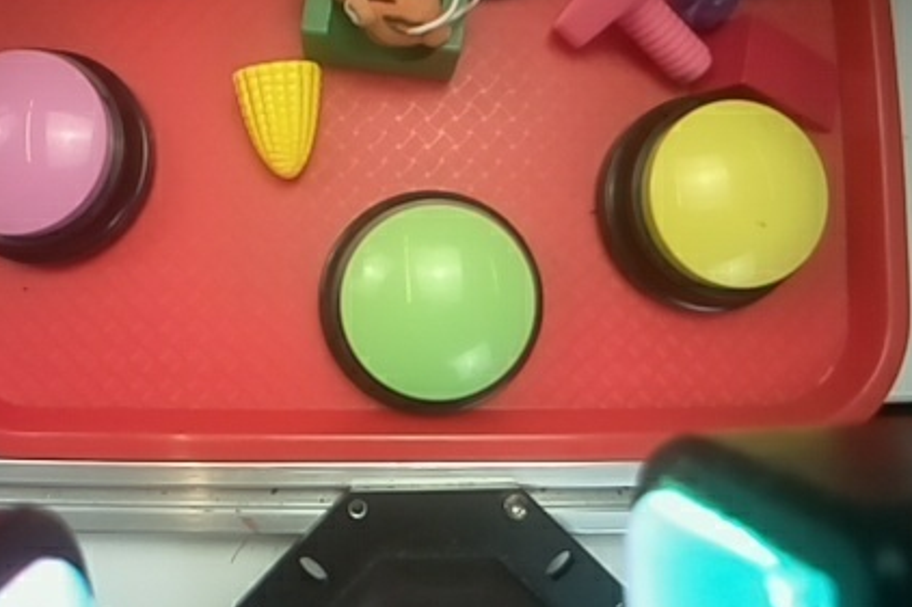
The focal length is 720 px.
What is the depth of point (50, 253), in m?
0.27
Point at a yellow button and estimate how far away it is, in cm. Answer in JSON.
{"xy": [735, 195], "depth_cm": 25.4}
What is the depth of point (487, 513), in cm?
27.0
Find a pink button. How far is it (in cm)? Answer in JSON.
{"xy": [24, 143], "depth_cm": 25.2}
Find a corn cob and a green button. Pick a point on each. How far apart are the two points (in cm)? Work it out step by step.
Corn cob: at (282, 117), depth: about 26.5 cm
Green button: at (435, 299), depth: about 25.4 cm
Offset across the image: about 8.8 cm
Depth offset = 26.5 - 25.4 = 1.1 cm
Distance = sqrt(offset across the image^2 + depth offset^2) = sqrt(8.8^2 + 1.1^2) = 8.9 cm
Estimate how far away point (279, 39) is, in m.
0.29
